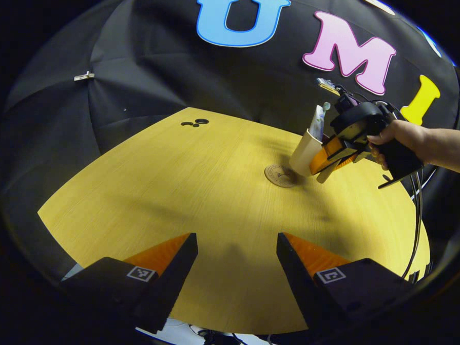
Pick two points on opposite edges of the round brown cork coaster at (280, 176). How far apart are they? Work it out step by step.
Physical size ≈ 10.2 cm
Opposite edges: (264, 170), (301, 183)
Size in the image = √((301 − 264)² + (183 − 170)²) = 39 px
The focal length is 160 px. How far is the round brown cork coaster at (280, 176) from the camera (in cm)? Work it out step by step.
Depth = focal length × physical size / size in the image = 160 × 10.2 / 39 = 41.8 cm
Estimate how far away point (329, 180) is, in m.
0.419
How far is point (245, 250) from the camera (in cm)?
22.8
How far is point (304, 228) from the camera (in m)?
0.279
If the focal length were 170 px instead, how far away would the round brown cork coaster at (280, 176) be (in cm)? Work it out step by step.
Depth = focal length × physical size / size in the image = 170 × 10.2 / 39 = 44.5 cm
